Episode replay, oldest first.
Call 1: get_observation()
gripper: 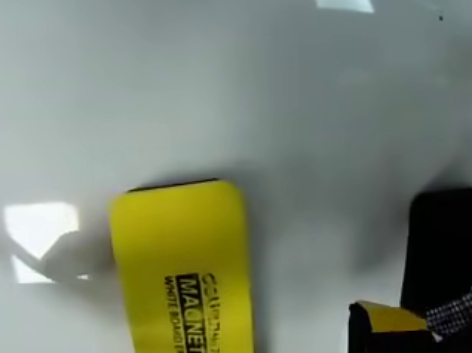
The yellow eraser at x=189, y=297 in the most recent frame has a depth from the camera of 0.109 meters.
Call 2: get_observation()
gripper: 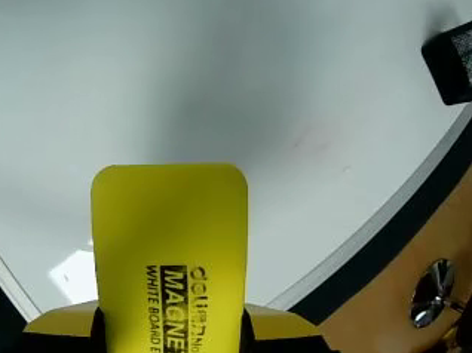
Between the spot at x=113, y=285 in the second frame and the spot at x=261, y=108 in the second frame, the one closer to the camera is the spot at x=113, y=285 in the second frame.
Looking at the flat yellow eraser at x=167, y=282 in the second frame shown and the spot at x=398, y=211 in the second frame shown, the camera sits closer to the flat yellow eraser at x=167, y=282 in the second frame shown.
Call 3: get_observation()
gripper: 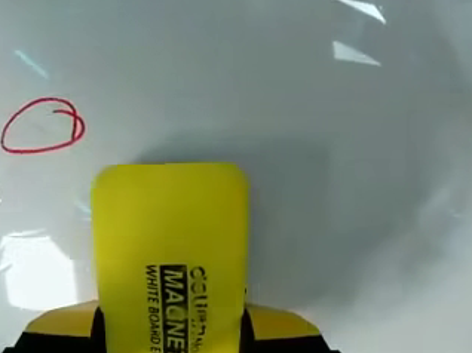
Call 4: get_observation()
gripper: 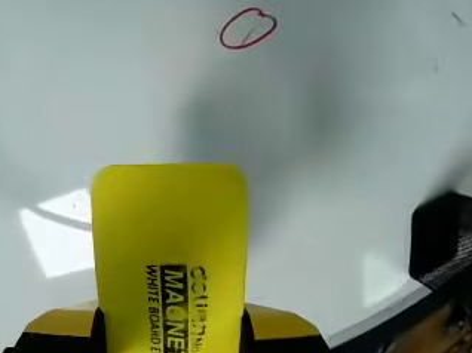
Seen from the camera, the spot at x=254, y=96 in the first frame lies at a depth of 0.139 meters.
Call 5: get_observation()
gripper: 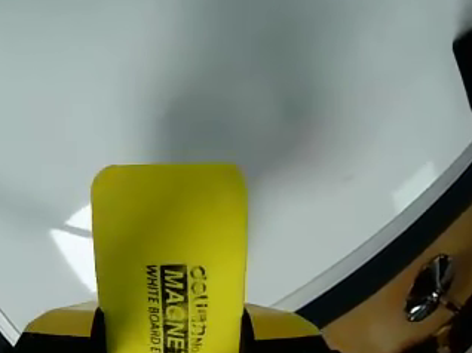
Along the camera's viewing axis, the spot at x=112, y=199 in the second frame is 0.083 meters out.
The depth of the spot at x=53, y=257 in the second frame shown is 0.201 meters.
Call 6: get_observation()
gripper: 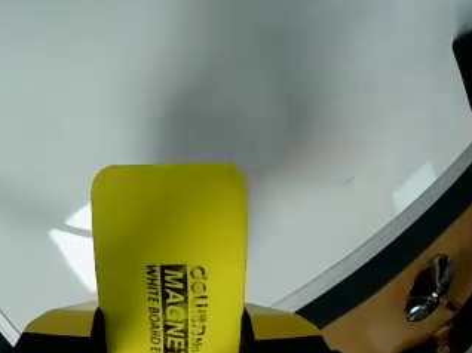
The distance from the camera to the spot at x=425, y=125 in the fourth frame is 0.239 meters.
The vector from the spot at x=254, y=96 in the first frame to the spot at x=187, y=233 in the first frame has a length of 0.069 meters.
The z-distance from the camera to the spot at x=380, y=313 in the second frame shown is 0.299 meters.
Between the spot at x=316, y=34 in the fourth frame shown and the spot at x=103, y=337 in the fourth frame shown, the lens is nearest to the spot at x=103, y=337 in the fourth frame shown.
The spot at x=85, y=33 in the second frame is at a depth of 0.201 meters.
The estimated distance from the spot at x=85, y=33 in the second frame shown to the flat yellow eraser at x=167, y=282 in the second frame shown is 0.205 meters.
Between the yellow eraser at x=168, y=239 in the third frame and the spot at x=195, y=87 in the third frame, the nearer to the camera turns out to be the yellow eraser at x=168, y=239 in the third frame.
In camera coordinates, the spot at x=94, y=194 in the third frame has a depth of 0.083 meters.
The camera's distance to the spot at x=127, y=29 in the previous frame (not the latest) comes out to 0.166 meters.
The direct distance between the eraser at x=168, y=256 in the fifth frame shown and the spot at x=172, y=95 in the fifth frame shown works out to 0.119 meters.
